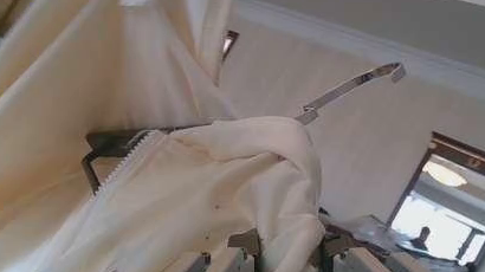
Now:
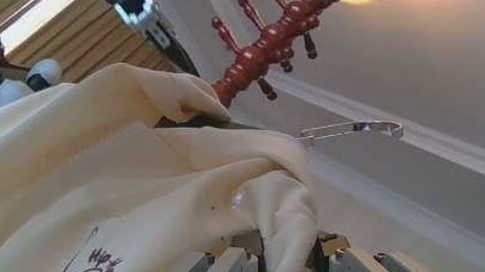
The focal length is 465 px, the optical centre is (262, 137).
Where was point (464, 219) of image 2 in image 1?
[433, 44]
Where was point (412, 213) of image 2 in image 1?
[382, 48]
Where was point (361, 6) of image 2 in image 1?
out of view
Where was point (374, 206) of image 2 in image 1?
[344, 48]
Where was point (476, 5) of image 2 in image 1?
out of view
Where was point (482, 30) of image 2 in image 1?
out of view
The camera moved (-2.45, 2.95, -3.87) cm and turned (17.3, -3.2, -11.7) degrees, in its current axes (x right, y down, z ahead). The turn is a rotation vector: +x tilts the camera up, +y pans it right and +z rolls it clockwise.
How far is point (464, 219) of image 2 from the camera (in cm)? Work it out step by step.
In image 1: (433, 44)
Lens distortion: small
Corrected for the turn = (433, 44) rotated by (-17.3, 3.2, 11.7) degrees = (464, 224)
Parallax in y = 224 − 219 = 5 px, too small to triangulate
Depth ≈ 364.8 cm
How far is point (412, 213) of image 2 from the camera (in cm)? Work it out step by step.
In image 1: (382, 48)
Lens distortion: small
Corrected for the turn = (382, 48) rotated by (-17.3, 3.2, 11.7) degrees = (411, 218)
Parallax in y = 218 − 213 = 5 px, too small to triangulate
Depth ≈ 410.4 cm
